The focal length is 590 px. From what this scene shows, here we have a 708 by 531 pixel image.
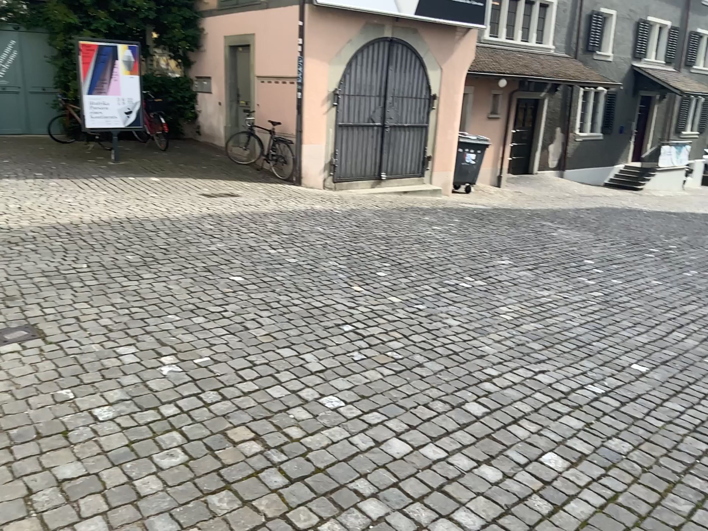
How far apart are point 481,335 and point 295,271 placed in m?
1.74

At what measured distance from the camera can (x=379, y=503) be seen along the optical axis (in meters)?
2.14

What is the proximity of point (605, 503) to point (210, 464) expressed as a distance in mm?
1531

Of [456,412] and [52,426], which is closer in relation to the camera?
[52,426]

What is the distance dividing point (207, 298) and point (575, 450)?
8.28ft

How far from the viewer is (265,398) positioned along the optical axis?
278 centimetres

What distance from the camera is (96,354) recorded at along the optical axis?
3.07 m

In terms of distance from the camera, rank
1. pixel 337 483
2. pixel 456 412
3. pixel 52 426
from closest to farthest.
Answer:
pixel 337 483 < pixel 52 426 < pixel 456 412

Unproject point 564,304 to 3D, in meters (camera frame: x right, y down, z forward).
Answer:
(1.80, 0.32, 4.92)

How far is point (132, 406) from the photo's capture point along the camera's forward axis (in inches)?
102

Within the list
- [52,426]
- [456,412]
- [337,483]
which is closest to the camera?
[337,483]

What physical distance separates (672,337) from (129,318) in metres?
3.82

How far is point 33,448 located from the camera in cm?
224

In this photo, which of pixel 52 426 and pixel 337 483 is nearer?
pixel 337 483

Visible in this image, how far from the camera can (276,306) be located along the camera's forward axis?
4.04m

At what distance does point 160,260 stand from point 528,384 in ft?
10.3

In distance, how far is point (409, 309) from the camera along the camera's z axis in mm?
4305

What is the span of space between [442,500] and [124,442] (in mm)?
1254

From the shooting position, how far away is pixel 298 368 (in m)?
3.14

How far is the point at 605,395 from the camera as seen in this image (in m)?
3.20

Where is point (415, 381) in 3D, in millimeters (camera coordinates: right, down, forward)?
(354, 614, 3127)

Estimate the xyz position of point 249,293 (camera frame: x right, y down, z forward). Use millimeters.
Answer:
(-719, 198, 4273)
